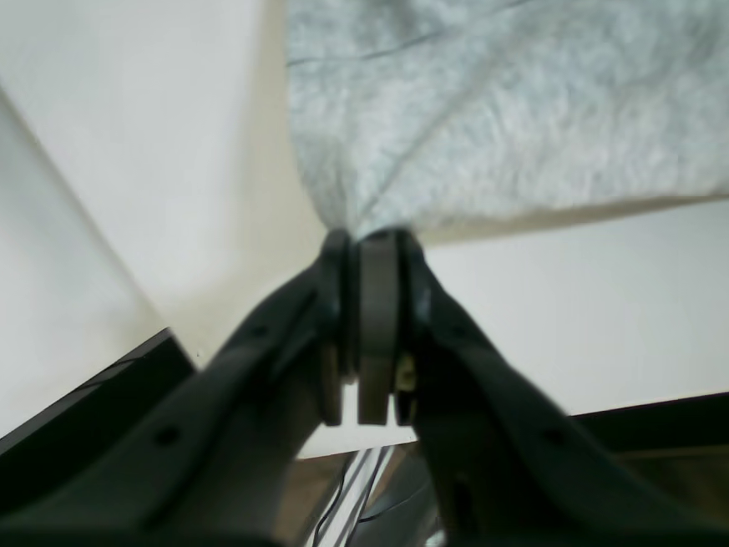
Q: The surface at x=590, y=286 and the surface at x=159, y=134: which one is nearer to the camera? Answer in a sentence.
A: The surface at x=590, y=286 is the nearer one.
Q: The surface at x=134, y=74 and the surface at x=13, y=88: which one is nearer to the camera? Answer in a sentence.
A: The surface at x=134, y=74 is the nearer one.
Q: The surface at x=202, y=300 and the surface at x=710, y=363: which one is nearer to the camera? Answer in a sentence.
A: The surface at x=710, y=363 is the nearer one.
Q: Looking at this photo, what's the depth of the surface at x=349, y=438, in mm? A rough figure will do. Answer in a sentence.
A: I'd say 316 mm.
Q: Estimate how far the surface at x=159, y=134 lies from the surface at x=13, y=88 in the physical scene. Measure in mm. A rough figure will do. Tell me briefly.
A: Looks like 133 mm.
